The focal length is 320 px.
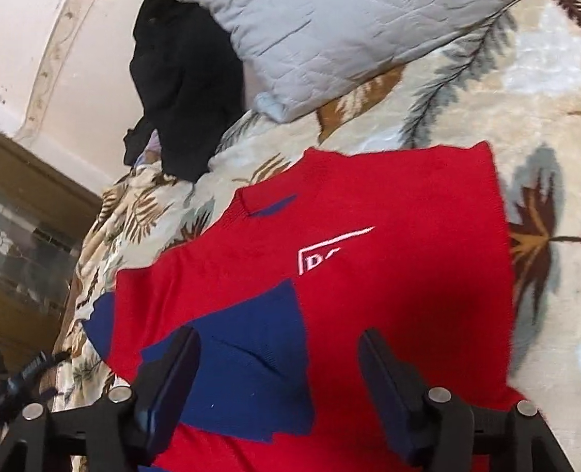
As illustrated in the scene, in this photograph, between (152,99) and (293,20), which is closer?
(293,20)

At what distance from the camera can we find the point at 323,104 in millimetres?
345

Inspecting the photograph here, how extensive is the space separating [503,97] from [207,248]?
342 mm

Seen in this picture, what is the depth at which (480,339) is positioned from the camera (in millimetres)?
133

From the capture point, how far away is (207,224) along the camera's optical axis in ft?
1.376

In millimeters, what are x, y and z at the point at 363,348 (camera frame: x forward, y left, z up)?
(110, -27, -41)

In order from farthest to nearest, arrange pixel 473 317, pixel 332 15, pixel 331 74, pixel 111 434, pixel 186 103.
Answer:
pixel 186 103 > pixel 331 74 > pixel 332 15 > pixel 473 317 > pixel 111 434

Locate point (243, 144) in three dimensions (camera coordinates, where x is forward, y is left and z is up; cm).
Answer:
(43.6, 6.6, 13.1)

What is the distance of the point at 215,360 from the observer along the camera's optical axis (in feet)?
0.756

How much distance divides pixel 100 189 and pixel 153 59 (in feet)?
3.069

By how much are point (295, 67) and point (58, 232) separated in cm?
127.1

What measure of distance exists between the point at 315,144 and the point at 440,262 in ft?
0.709

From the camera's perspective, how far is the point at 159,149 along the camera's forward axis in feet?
2.158

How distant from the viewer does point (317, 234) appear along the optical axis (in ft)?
0.844

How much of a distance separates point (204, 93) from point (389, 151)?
0.378m

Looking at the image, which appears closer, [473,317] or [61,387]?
[473,317]

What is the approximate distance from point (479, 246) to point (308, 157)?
0.603ft

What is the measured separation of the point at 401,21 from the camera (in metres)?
0.250

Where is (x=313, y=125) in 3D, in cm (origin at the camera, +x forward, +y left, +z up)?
(35.6, -2.8, 12.9)

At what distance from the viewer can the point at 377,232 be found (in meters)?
0.215

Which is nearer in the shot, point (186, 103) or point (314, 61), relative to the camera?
point (314, 61)

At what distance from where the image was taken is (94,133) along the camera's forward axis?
3.440 ft

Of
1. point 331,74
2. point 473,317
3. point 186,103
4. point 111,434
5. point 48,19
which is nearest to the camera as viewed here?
point 111,434
